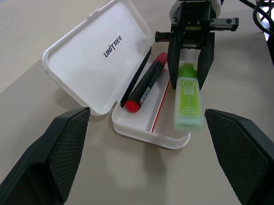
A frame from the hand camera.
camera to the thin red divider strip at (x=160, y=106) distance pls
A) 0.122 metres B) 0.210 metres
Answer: B
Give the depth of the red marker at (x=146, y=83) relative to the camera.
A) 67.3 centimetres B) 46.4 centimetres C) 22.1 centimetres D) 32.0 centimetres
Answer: C
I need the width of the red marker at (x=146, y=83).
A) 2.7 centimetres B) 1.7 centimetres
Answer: B
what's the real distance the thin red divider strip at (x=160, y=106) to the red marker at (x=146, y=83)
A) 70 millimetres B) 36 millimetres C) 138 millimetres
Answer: B
